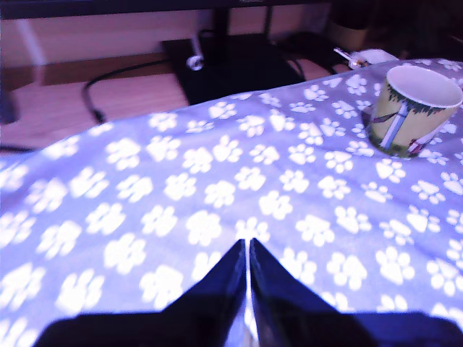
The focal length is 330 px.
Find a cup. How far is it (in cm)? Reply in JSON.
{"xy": [404, 119], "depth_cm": 35.7}
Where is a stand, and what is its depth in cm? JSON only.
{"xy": [241, 63], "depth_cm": 50.3}
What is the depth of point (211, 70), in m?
0.48
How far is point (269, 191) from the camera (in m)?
0.34
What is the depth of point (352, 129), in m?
0.42
